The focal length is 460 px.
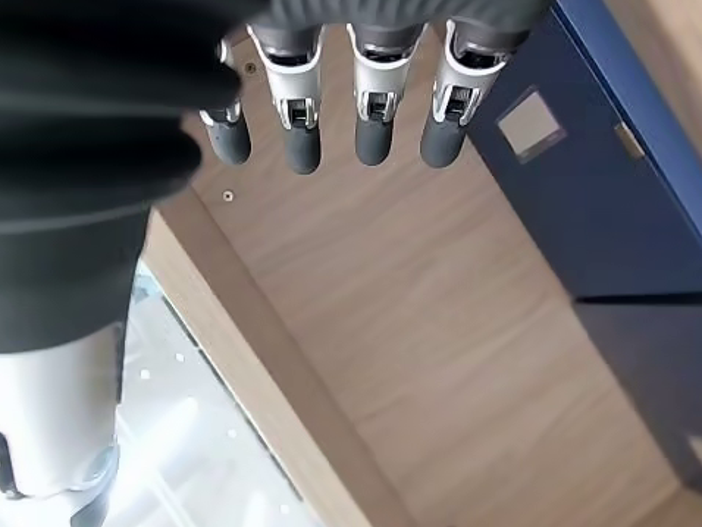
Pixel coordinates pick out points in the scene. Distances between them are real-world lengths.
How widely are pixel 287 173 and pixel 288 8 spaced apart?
519 mm

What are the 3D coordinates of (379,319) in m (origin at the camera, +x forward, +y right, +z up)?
(0.609, 0.035, -0.072)

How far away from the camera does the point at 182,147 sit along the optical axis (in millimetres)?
67

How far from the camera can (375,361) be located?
609mm

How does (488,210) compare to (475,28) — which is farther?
(488,210)

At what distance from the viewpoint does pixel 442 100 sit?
0.155 m

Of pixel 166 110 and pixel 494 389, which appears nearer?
pixel 166 110

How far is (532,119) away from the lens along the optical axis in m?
0.523

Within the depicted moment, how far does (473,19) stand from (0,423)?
129 mm

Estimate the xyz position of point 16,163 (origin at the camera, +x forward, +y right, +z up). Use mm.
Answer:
(46, -36, 11)

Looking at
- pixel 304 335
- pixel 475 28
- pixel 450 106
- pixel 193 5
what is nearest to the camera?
pixel 193 5

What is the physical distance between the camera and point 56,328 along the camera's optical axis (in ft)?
0.241

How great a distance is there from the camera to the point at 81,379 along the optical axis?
0.094m

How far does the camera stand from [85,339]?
83mm

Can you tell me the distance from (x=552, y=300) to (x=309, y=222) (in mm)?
336

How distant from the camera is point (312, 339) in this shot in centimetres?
59.5

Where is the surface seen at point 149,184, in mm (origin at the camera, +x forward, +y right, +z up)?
(61, -28, 11)

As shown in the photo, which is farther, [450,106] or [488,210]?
[488,210]

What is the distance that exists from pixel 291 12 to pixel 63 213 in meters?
0.050

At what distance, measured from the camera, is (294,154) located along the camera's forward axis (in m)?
0.182

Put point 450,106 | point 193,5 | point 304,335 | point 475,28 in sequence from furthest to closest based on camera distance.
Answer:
point 304,335, point 450,106, point 475,28, point 193,5

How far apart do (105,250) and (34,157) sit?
2.1 centimetres

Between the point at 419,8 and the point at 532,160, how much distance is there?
520 mm
